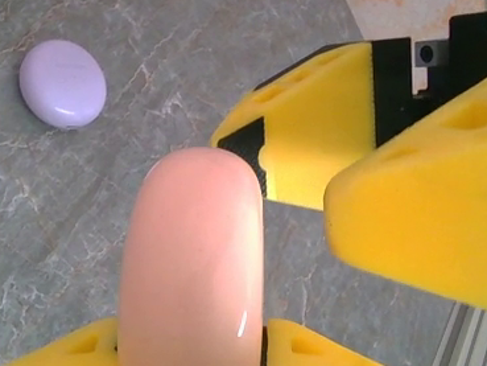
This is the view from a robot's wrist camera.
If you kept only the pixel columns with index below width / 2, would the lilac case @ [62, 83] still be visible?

yes

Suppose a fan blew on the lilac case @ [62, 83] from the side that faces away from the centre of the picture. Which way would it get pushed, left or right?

right

